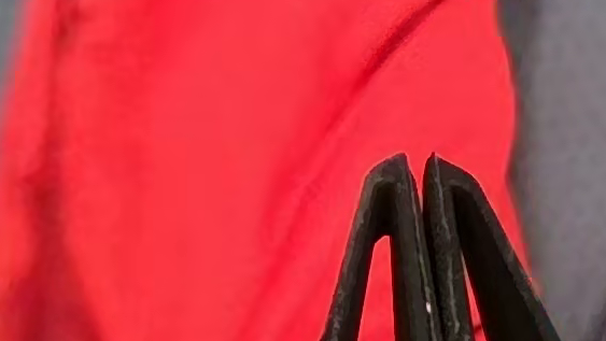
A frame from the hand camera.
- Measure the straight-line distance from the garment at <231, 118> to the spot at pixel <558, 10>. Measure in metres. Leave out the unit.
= 0.113
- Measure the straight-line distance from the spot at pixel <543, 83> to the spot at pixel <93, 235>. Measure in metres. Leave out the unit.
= 0.157
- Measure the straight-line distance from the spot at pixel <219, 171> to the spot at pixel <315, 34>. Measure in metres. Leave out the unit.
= 0.054
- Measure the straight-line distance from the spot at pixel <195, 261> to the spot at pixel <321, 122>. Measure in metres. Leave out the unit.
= 0.061
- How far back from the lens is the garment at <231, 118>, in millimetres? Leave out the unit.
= 225
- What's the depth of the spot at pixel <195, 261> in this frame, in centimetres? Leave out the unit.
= 22.8
